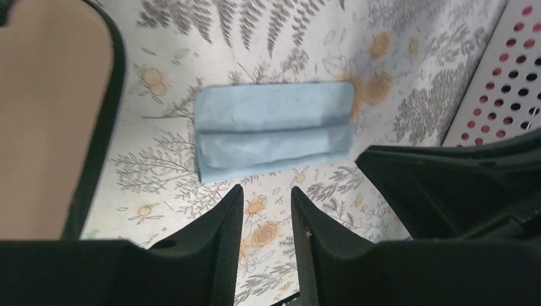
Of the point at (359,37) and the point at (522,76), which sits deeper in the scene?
the point at (522,76)
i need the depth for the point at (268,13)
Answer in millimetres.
~176 millimetres
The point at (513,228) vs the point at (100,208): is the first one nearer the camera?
yep
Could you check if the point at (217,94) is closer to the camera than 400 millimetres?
yep
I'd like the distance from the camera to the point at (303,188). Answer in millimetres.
~261 millimetres
